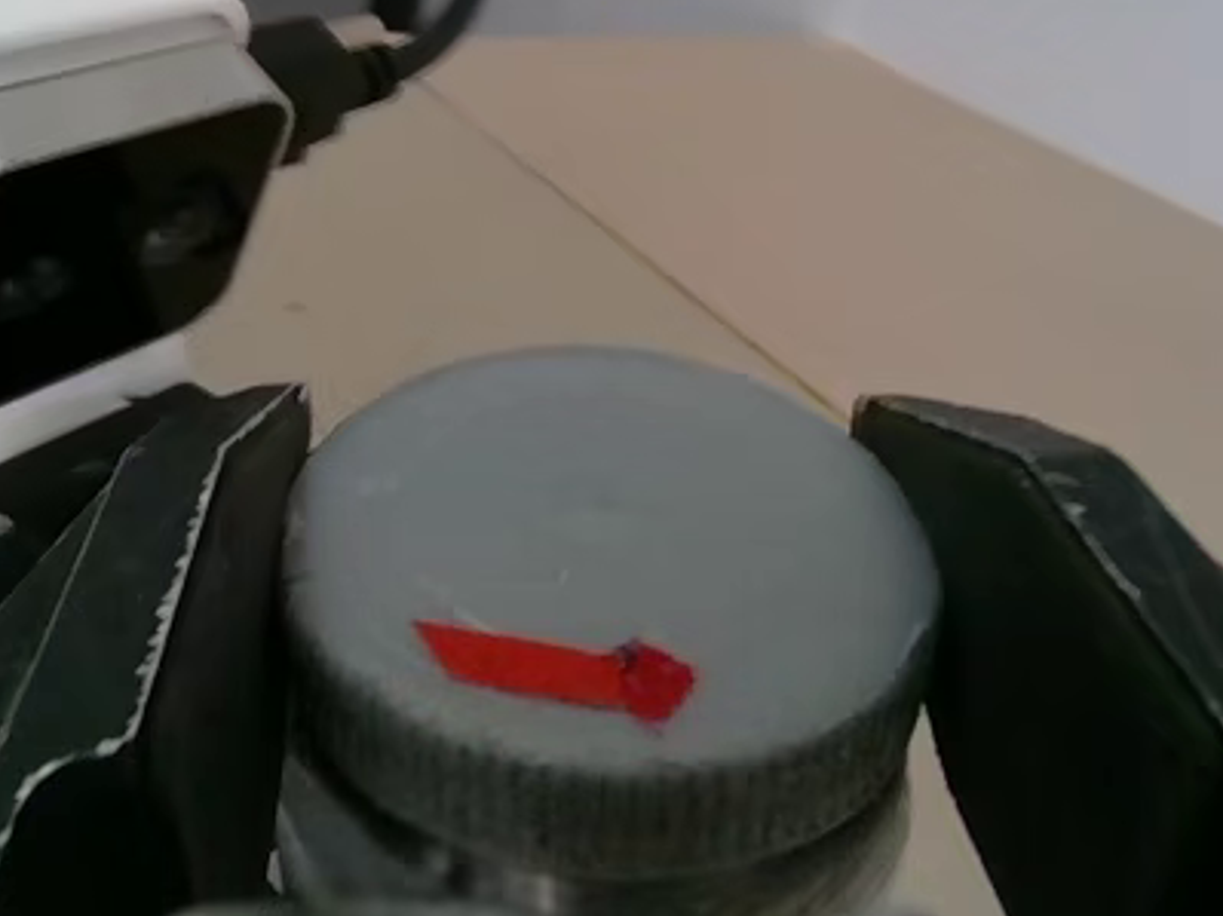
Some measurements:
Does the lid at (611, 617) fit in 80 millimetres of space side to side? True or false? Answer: True
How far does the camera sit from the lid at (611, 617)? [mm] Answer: 77
